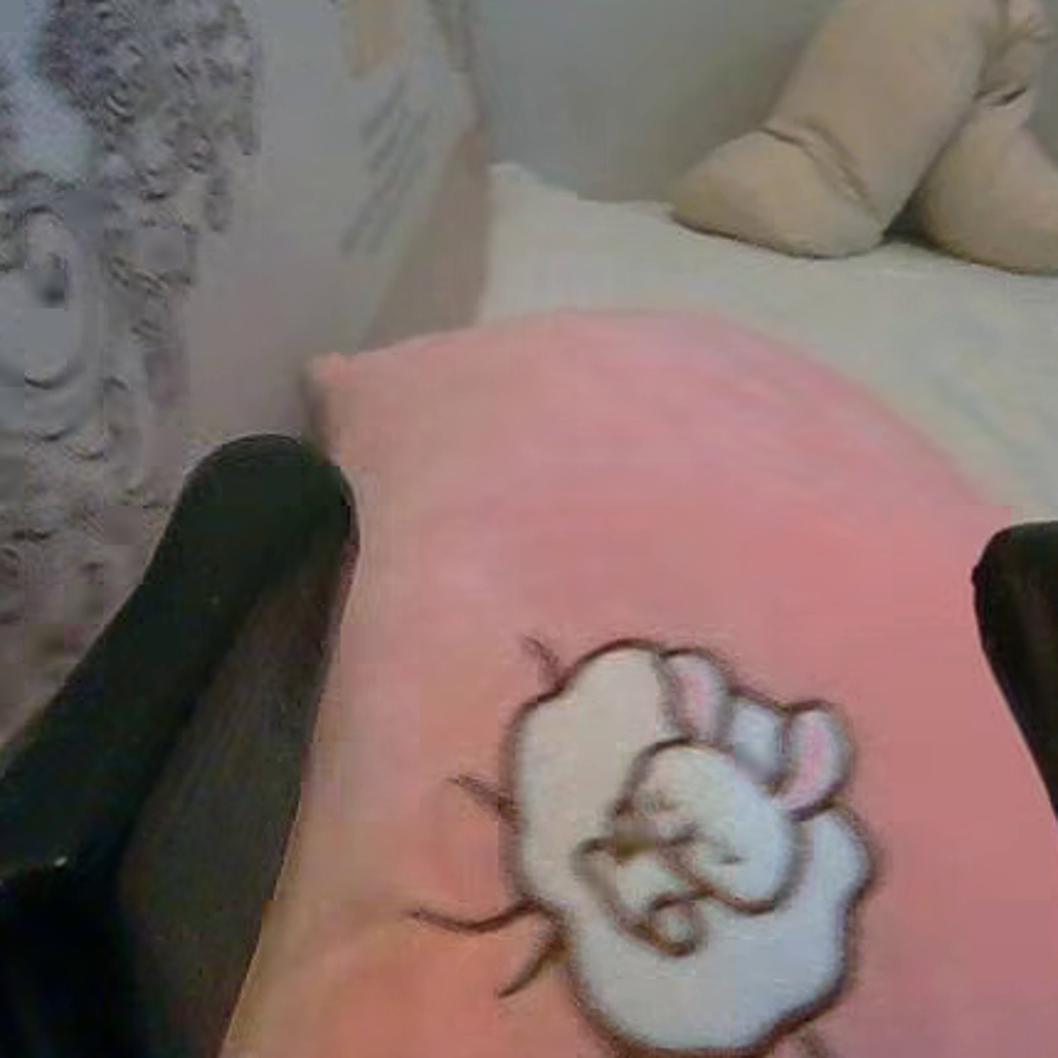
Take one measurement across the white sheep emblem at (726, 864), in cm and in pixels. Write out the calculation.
Real size ~ 7.1 cm
Opposite edges: (498, 809), (862, 897)
Size in pixels = sqrt((862 - 498)**2 + (897 - 809)**2) = 374 px
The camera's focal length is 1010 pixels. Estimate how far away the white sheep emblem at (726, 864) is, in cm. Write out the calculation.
Distance from the camera = focal length * real size / size in pixels = 1010 * 7.1 / 374 = 19.2 cm
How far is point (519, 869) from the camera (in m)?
0.19
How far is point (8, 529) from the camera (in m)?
0.19
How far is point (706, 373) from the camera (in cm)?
33.0
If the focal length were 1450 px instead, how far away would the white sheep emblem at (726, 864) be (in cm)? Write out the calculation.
Distance from the camera = focal length * real size / size in pixels = 1450 * 7.1 / 374 = 27.5 cm
